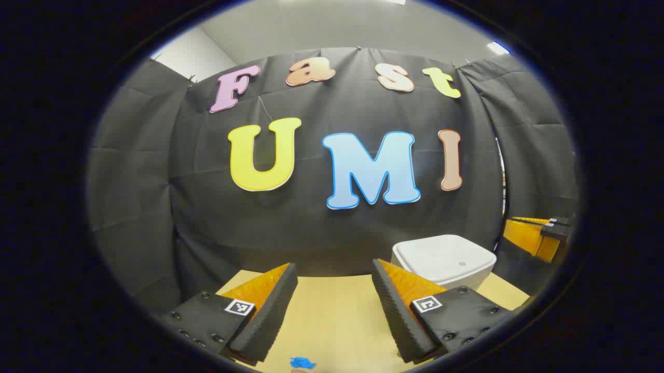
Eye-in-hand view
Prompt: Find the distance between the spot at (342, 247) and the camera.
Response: 582 millimetres.

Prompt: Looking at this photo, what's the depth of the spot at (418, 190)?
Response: 556 millimetres.

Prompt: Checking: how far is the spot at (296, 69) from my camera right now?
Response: 546 millimetres.

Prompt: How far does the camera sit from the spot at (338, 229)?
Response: 582 millimetres.

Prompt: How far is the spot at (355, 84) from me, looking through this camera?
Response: 549 millimetres.

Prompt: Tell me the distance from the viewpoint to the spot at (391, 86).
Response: 532 millimetres.

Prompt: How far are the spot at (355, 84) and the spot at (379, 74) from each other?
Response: 135 millimetres.

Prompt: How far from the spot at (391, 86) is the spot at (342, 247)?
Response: 761 millimetres.

